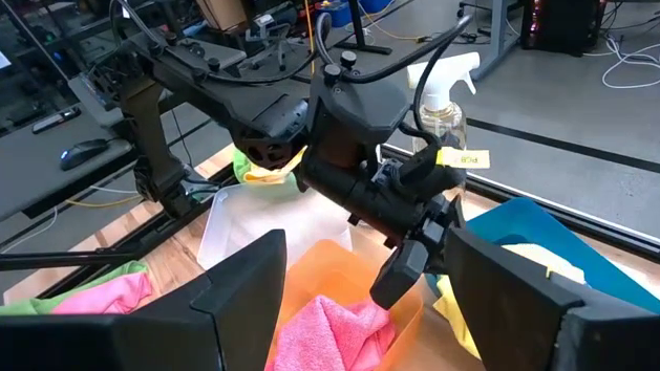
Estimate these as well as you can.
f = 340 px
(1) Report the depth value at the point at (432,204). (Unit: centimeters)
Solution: 30.9 cm.
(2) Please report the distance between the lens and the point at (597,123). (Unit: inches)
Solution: 75.3 in.
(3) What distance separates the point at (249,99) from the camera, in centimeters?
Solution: 34.9 cm.
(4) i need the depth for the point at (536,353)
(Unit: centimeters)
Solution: 6.4 cm.
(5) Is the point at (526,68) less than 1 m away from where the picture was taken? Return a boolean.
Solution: False
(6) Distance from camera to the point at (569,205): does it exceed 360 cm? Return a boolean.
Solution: False
